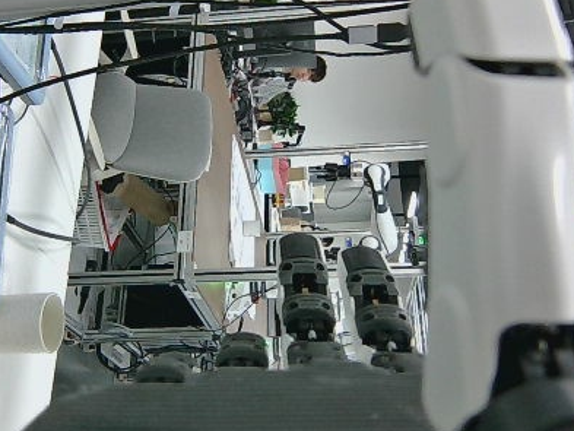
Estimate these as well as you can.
[request] Please compare the surface at (517, 329) and the surface at (44, 275) and say which is nearer to the camera.
[A] the surface at (44, 275) [B] the surface at (517, 329)
[reply] [B] the surface at (517, 329)
[request] What's the 3D distance the surface at (484, 237) to the surface at (5, 170)?
[A] 1424 millimeters [B] 652 millimeters [C] 441 millimeters [D] 963 millimeters
[reply] [D] 963 millimeters
[request] Where along the depth axis is the surface at (506, 243), counting from the camera?
[A] 45 millimeters [B] 76 millimeters [C] 15 millimeters [D] 26 millimeters
[reply] [B] 76 millimeters
[request] Where along the depth axis is the surface at (5, 170), counting from the camera?
[A] 631 millimeters [B] 941 millimeters
[reply] [B] 941 millimeters
